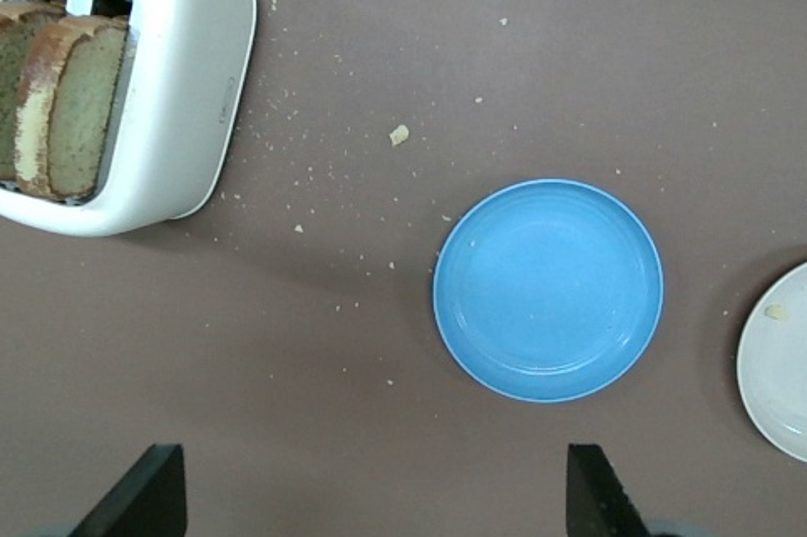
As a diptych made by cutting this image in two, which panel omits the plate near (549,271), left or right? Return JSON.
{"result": "left"}
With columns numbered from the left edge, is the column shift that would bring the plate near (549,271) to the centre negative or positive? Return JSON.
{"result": "negative"}
